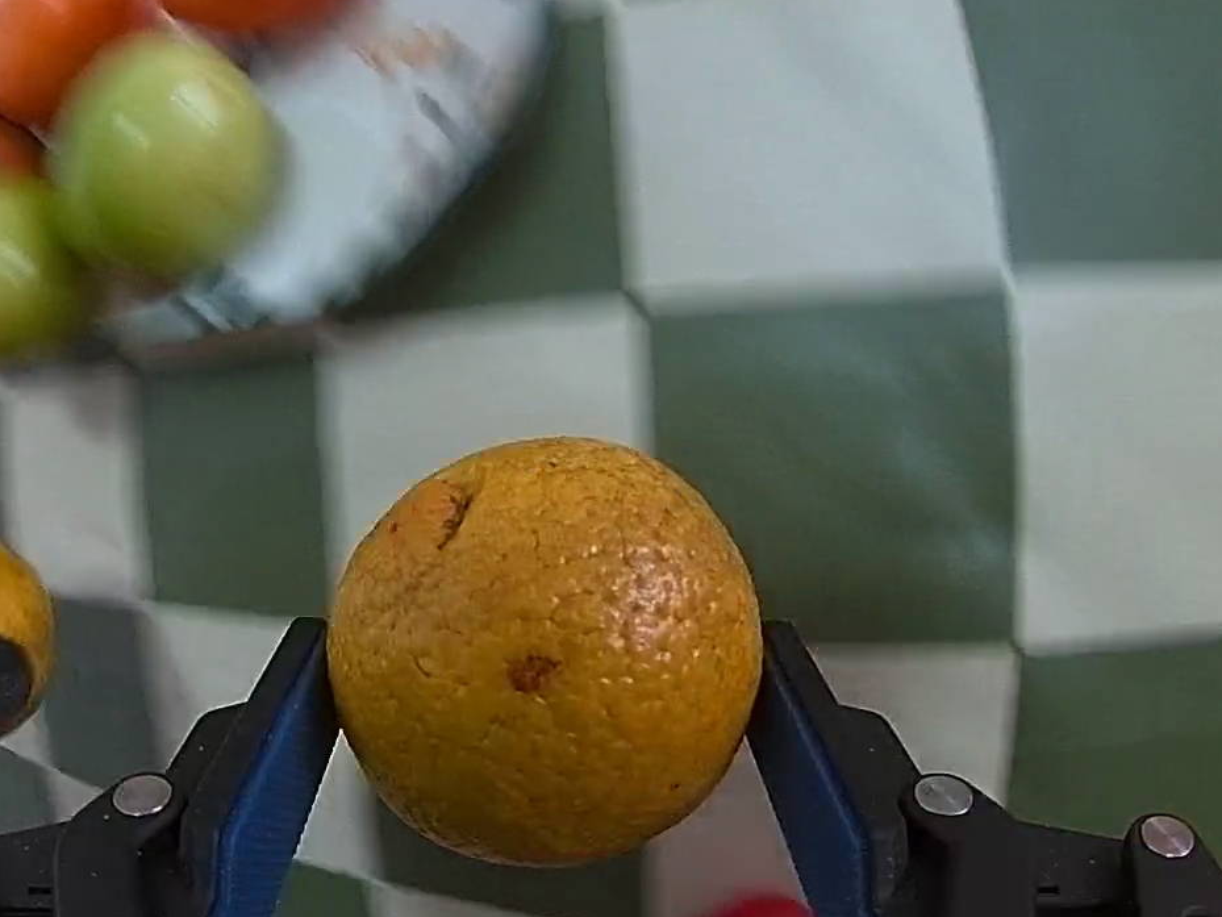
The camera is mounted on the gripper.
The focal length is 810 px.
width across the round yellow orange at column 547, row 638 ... 5.4 cm
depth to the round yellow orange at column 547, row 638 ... 8.5 cm
